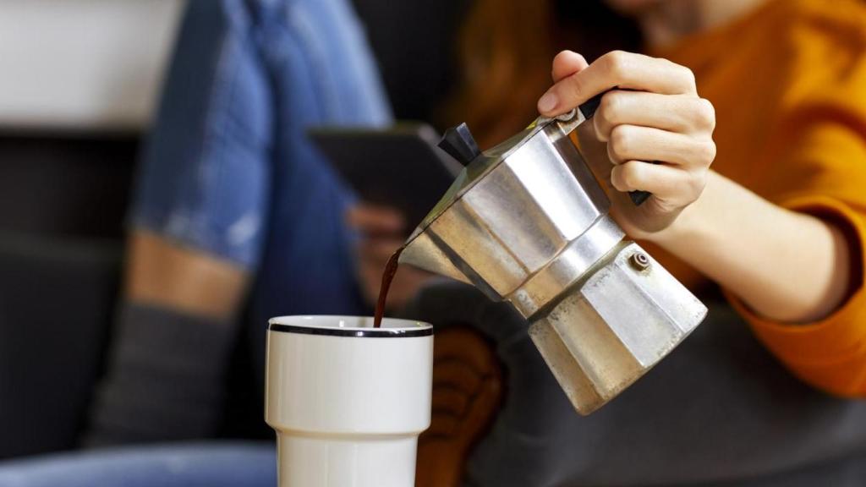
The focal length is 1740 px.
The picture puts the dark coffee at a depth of 101.2 cm.
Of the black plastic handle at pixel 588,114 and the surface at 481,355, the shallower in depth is the black plastic handle at pixel 588,114.
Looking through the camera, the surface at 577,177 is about 95.6 cm away.
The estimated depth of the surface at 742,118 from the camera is 144.6 cm.
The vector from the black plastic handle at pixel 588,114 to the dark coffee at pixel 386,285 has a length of 15.3 cm.
